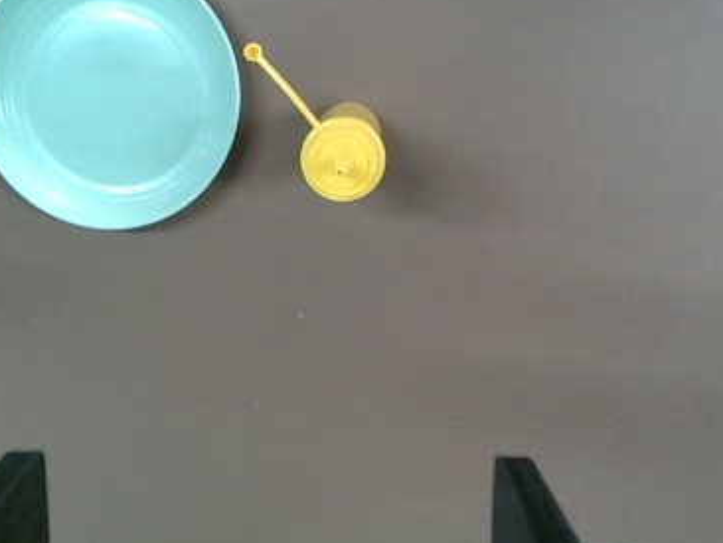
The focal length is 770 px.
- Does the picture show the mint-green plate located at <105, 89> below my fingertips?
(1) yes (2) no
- 2
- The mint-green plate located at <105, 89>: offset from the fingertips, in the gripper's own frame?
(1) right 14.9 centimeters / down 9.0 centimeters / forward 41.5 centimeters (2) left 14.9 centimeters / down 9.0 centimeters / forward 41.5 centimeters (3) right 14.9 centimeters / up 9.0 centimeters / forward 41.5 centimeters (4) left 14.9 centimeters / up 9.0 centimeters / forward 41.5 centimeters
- 4
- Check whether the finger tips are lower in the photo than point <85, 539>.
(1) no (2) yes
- 1
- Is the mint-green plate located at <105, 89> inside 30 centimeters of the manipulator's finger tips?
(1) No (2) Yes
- 1
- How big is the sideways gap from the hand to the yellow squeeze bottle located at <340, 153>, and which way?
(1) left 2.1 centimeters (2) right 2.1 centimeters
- 2
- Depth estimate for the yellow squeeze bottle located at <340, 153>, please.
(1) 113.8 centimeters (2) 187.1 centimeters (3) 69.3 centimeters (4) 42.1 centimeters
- 4
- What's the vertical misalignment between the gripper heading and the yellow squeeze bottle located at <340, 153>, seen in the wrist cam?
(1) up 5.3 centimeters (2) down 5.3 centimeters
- 1
